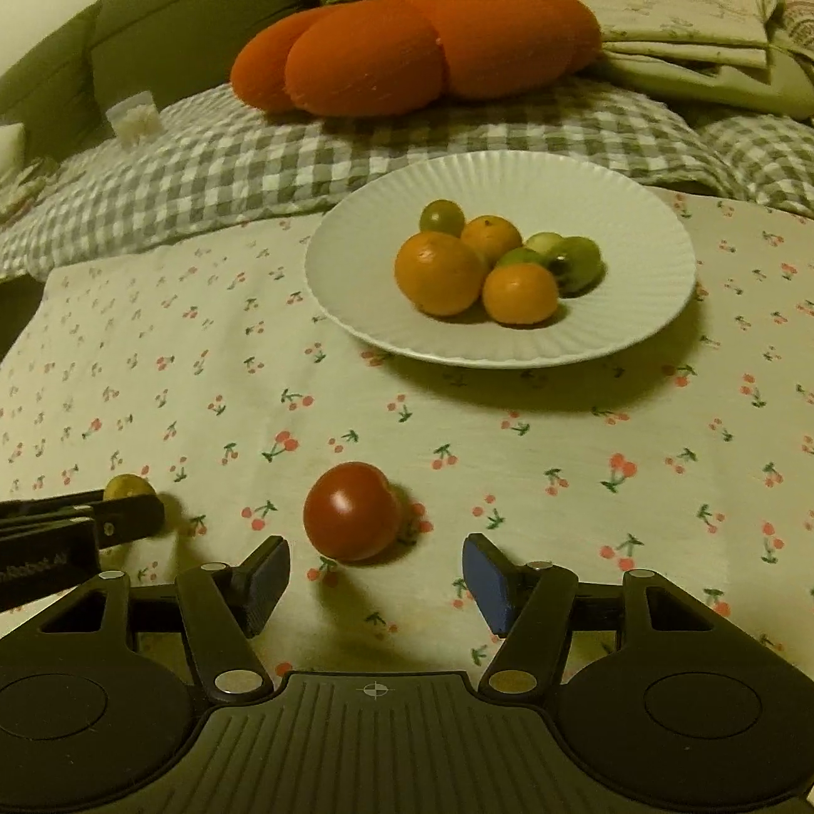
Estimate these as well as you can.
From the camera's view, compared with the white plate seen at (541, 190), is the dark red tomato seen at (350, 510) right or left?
Left

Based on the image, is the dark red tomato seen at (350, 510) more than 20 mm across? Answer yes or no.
Yes

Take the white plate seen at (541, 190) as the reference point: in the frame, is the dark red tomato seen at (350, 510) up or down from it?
Down

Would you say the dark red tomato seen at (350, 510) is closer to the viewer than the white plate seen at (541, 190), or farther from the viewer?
Closer

